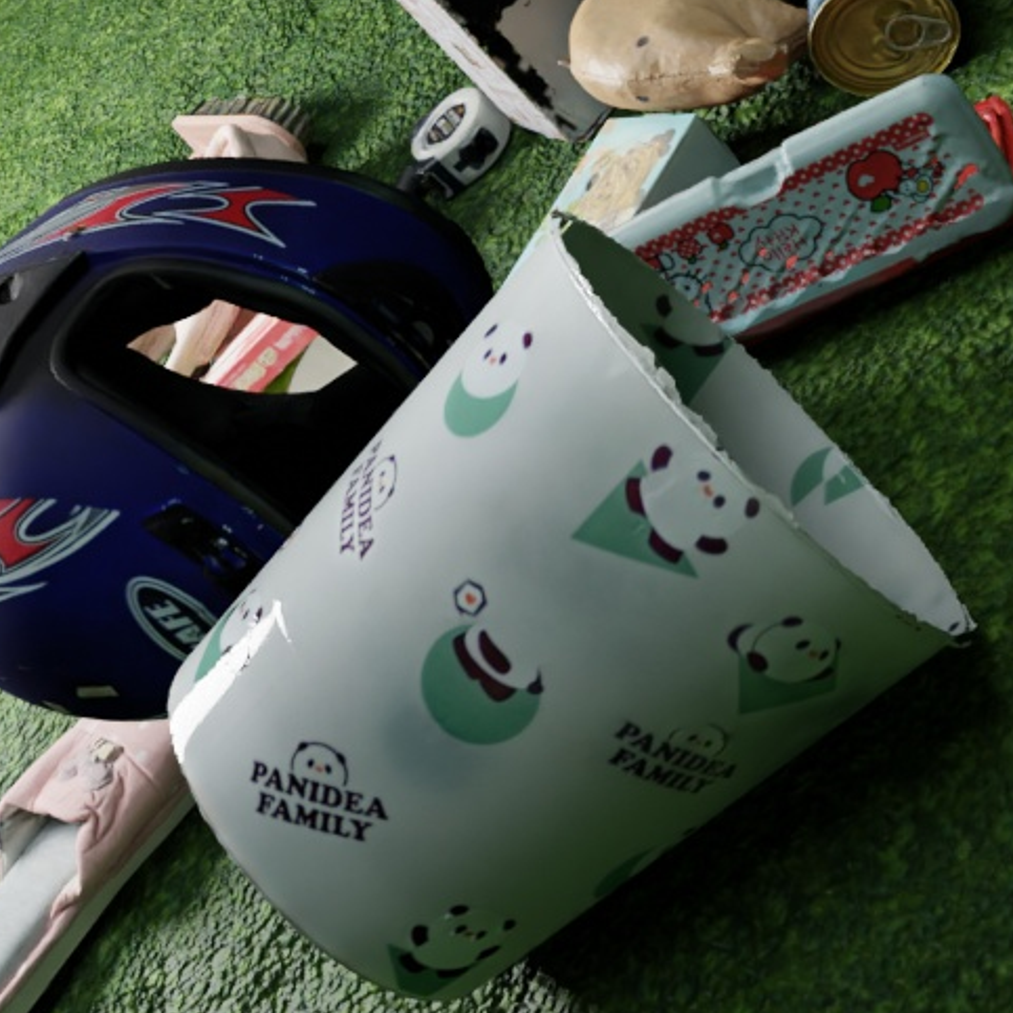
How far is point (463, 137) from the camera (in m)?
1.258
